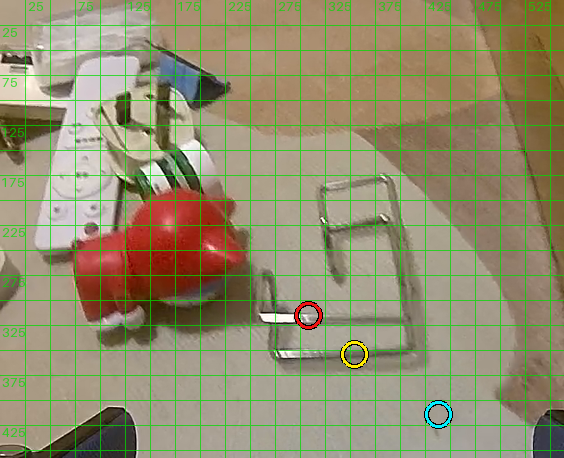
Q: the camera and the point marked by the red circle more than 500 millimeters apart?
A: No.
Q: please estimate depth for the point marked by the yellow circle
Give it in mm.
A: 221 millimeters.
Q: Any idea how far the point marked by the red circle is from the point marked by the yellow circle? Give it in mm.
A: 26 millimeters.
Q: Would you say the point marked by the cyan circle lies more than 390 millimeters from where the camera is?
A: No.
